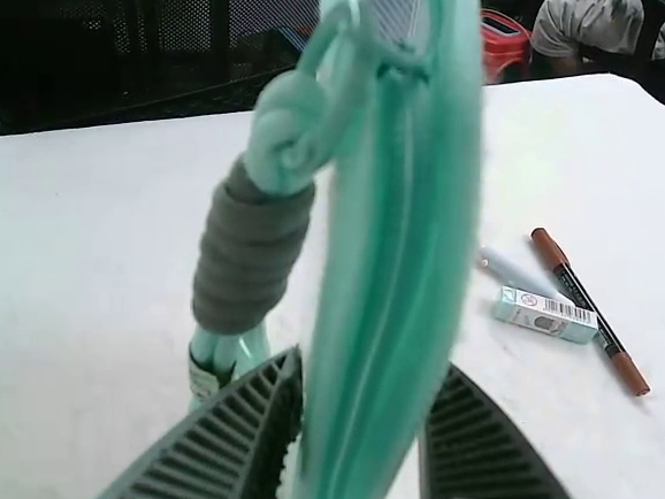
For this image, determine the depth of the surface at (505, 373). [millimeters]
It's roughly 300 mm from the lens.
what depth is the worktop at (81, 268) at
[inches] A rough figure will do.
Approximately 12 in.
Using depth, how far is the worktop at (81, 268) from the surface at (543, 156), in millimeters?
It comes to 396 mm.
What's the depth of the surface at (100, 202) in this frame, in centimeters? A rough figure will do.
Around 36 cm.
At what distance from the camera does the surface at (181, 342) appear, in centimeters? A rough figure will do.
Roughly 28 cm.
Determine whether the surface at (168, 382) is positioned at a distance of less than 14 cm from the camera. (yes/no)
No.
